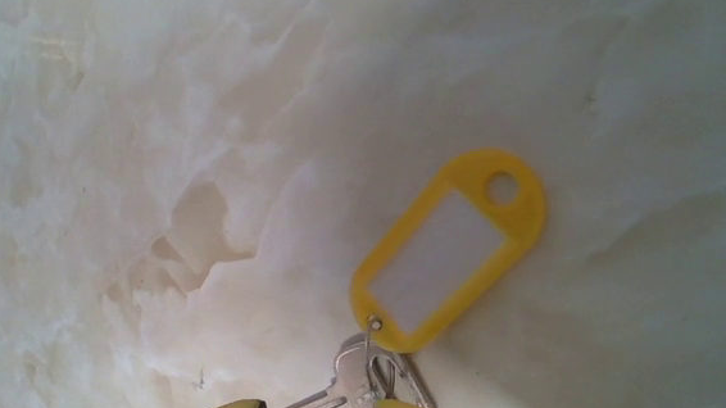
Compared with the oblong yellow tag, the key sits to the left in the photo.
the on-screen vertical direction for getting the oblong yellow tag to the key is down
